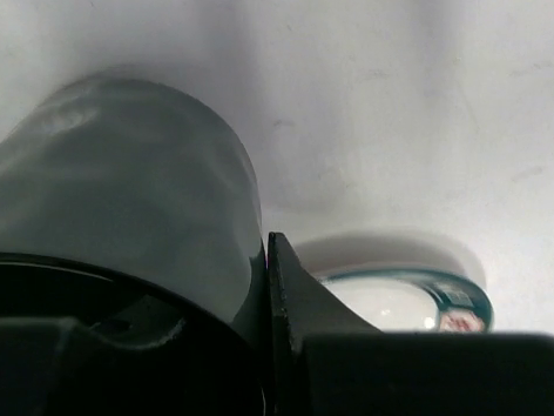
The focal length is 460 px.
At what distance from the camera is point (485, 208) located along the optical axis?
240 millimetres

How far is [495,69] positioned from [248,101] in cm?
9.8

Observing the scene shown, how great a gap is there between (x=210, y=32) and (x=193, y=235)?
0.275 ft

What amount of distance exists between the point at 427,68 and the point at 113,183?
131mm

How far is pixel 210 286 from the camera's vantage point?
0.09 m

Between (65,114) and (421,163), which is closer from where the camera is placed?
(65,114)

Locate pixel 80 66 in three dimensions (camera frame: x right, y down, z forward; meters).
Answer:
(-0.064, -0.046, 0.144)

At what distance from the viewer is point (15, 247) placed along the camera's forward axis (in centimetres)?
7.2

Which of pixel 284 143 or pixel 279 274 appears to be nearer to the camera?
pixel 279 274

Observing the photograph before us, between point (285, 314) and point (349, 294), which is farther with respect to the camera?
point (349, 294)

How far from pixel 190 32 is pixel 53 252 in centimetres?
9.6

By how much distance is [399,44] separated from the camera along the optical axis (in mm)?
161

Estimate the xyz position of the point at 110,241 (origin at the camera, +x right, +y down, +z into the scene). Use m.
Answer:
(-0.028, 0.006, 0.077)

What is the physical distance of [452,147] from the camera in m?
0.20

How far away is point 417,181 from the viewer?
215 mm

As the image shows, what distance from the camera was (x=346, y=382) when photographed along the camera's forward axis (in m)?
0.03

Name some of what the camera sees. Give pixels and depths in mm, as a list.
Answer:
- mug (119, 193): 86 mm

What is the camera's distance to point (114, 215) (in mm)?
82
